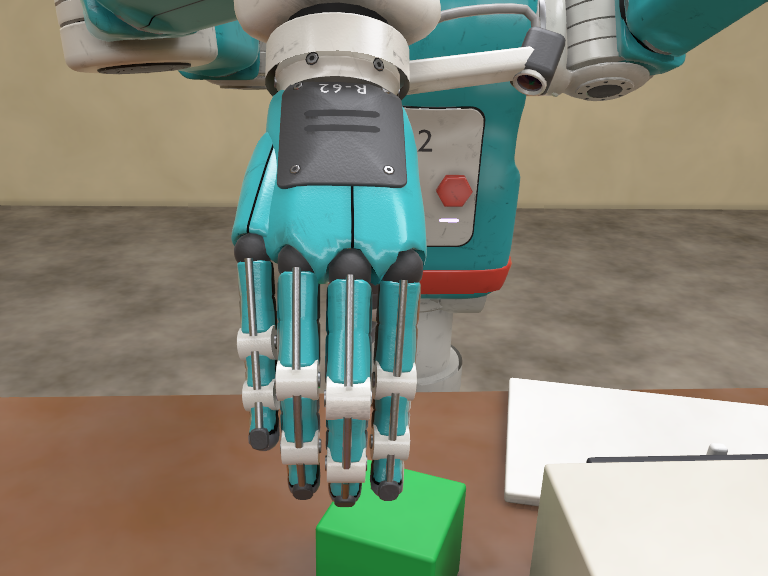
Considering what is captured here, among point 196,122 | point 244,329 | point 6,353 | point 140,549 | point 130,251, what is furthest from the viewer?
point 196,122

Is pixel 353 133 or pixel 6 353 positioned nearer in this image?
pixel 353 133

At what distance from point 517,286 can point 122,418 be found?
2.551 m

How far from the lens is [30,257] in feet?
10.102

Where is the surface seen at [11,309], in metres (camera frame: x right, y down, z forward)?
(-1.325, 0.076, 2.617)

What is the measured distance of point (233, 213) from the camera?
3698mm

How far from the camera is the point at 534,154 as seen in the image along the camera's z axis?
3.797 metres

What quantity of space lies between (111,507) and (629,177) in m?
3.831

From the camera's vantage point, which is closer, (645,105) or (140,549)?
(140,549)

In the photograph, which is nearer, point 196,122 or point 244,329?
point 244,329

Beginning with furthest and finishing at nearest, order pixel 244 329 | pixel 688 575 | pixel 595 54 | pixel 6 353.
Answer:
pixel 6 353
pixel 595 54
pixel 688 575
pixel 244 329

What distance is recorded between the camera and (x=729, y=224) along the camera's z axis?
374.8 centimetres

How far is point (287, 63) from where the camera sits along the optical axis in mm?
212

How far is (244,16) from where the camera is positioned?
0.733ft

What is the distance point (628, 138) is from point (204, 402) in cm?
367.4

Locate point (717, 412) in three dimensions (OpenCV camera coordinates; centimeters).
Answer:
(22.3, 8.3, 49.2)

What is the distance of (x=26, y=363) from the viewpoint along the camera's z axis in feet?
7.449

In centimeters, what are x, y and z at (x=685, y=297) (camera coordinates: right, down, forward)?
(117.8, 3.7, 287.5)

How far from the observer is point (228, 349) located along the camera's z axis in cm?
238.8

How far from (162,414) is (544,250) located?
9.768ft

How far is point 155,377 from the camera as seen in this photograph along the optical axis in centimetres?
221.4

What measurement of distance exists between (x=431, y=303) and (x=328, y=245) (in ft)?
1.758

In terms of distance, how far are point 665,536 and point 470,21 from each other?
0.410 m
